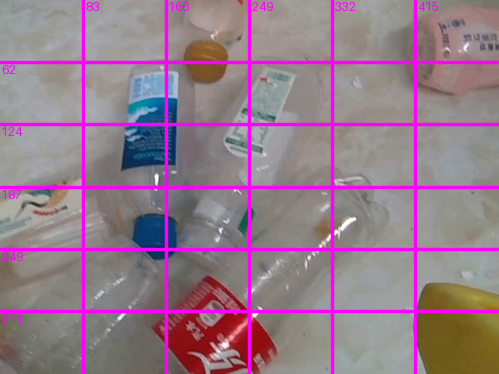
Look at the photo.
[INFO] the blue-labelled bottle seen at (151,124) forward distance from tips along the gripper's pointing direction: 24.5 centimeters.
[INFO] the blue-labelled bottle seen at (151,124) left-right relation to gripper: Left.
